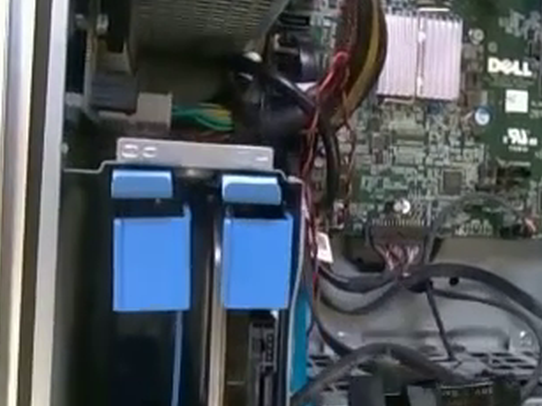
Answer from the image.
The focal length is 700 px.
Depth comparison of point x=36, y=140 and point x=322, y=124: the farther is point x=322, y=124.
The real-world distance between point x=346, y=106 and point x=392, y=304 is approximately five inches.
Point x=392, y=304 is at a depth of fourteen inches.
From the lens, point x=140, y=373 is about thirteen inches away.
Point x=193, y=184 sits eight inches from the camera.
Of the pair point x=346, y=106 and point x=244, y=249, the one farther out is point x=346, y=106.
